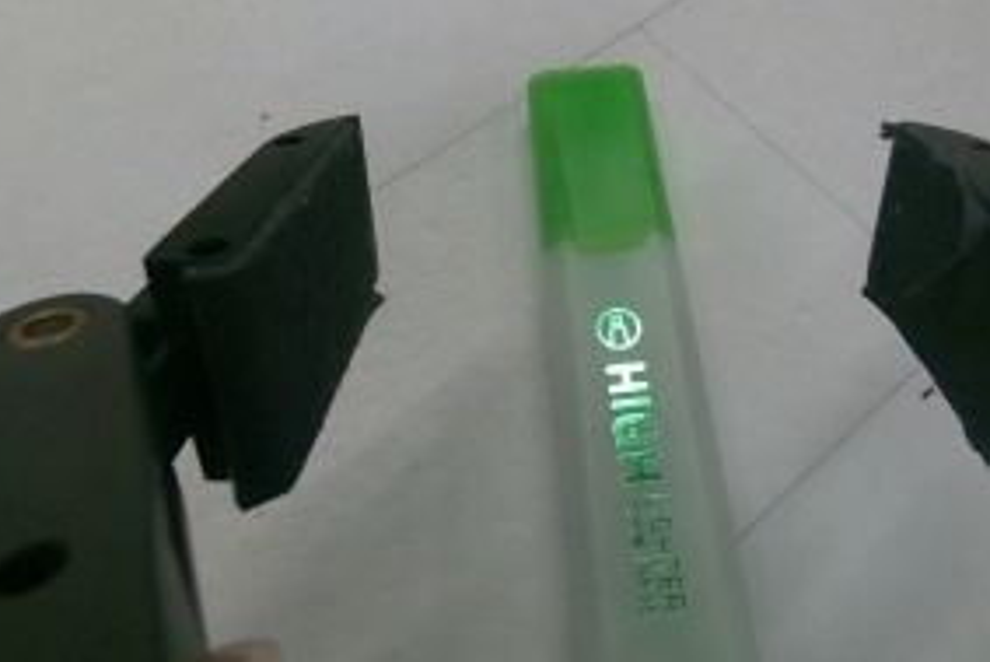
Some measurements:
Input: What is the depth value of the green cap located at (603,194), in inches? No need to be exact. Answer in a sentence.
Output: The range from the camera to the green cap located at (603,194) is 6 inches.
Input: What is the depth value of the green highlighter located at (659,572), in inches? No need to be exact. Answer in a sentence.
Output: The range from the camera to the green highlighter located at (659,572) is 4 inches.
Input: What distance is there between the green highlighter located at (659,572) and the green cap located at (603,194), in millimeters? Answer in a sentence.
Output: Taking depth into account, the green highlighter located at (659,572) and the green cap located at (603,194) are 65 millimeters apart.
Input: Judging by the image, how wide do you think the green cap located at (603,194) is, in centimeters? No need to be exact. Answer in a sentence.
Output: The green cap located at (603,194) has a width of 2 centimeters.
